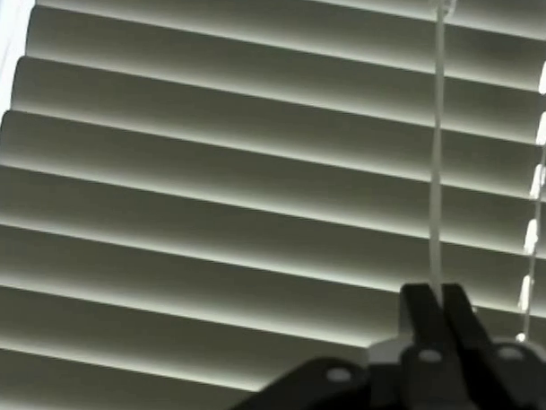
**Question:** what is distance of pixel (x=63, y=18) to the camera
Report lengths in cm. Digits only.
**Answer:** 23.3

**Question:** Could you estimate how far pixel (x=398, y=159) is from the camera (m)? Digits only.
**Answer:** 0.221

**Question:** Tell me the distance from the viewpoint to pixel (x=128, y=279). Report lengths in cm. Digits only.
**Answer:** 21.2

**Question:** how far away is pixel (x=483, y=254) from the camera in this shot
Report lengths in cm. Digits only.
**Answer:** 21.3

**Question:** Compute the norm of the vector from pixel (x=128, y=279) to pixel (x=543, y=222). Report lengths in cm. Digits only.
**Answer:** 13.8

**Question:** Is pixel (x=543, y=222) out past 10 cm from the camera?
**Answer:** yes

